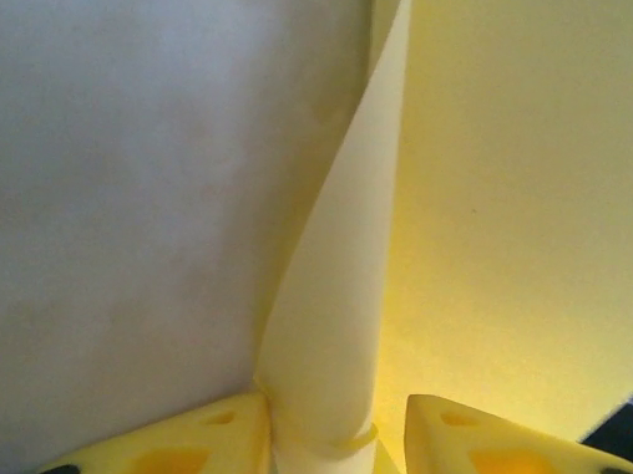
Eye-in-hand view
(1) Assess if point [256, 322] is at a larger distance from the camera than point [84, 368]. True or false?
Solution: True.
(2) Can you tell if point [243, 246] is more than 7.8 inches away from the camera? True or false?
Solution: False.
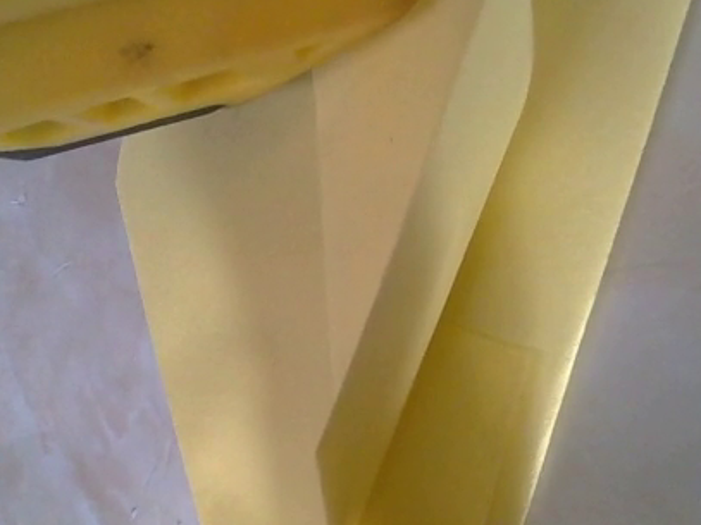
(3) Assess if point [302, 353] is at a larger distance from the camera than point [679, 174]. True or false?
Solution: True.
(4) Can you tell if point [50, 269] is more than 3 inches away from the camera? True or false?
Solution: True.
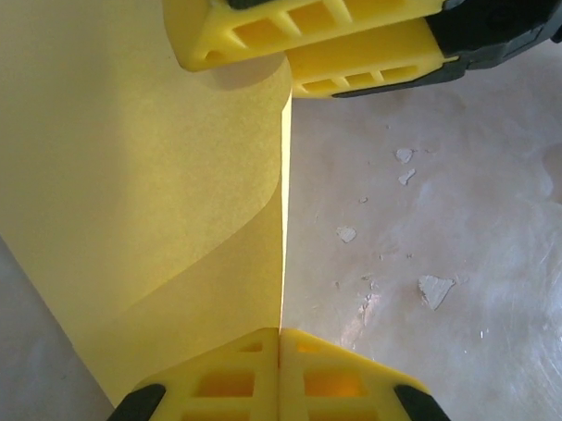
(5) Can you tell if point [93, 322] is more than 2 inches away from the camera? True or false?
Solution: True.
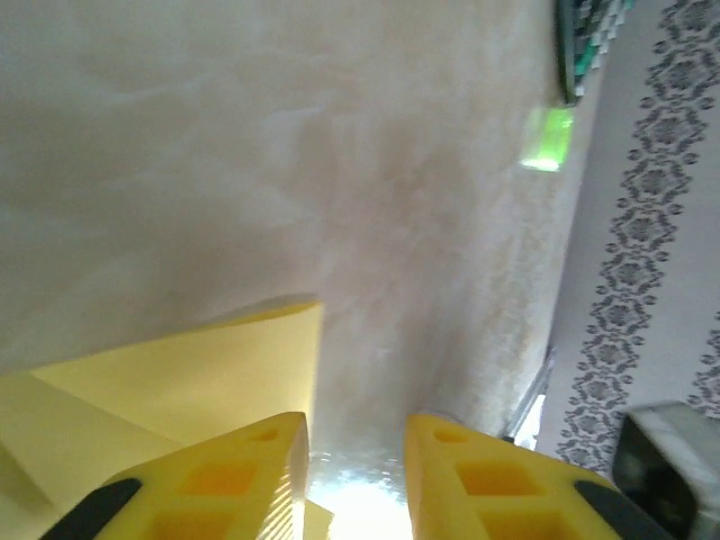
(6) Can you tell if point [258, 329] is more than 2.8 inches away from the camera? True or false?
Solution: True.
